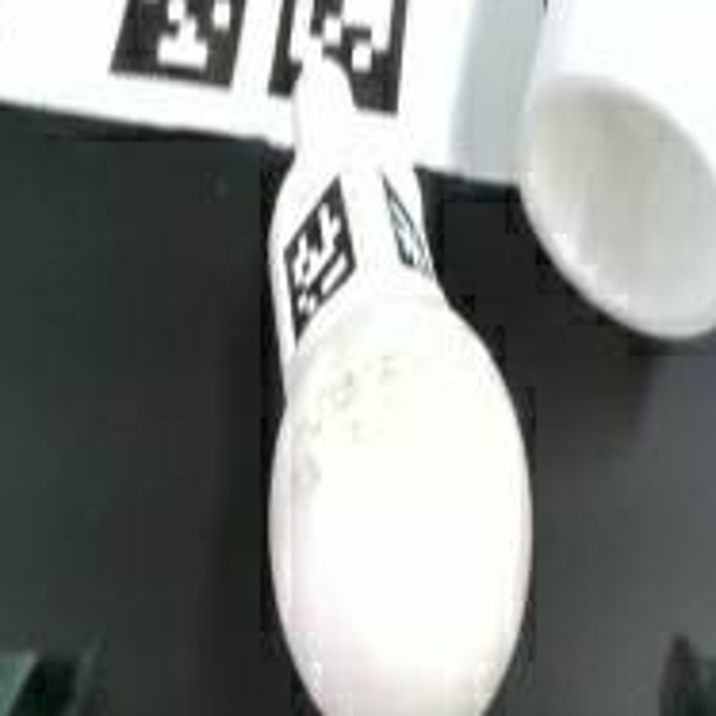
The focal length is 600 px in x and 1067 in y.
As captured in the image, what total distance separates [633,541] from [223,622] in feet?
0.37

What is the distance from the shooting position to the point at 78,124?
22.1 cm

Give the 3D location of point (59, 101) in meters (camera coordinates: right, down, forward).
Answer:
(-0.110, -0.053, 0.225)

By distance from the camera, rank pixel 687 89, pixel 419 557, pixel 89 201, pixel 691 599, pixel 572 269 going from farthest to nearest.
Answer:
pixel 89 201 → pixel 572 269 → pixel 691 599 → pixel 687 89 → pixel 419 557

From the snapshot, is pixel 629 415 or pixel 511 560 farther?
pixel 629 415

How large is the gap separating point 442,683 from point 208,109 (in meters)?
0.15

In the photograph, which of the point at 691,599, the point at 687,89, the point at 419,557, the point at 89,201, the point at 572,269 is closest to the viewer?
the point at 419,557

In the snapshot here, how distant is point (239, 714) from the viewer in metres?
0.16

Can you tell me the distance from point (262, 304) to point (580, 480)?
0.10m

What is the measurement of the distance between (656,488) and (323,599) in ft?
0.35

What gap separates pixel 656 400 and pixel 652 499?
1.8 centimetres

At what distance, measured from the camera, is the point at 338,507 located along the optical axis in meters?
0.11

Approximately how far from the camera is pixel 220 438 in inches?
7.19

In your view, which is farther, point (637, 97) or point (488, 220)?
point (488, 220)

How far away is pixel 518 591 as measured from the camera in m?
0.12

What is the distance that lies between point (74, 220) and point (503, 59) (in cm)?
15.4

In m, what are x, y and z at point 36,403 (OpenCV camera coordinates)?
(-0.100, 0.008, 0.189)

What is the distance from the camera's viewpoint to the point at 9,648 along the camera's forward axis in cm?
16.7

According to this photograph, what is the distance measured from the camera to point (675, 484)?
172 mm

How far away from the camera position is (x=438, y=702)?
11.8 centimetres

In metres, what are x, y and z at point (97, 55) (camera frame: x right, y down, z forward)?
(-0.098, -0.064, 0.230)

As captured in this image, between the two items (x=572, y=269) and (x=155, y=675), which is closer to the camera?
(x=155, y=675)

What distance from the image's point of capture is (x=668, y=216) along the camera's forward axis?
0.17 m
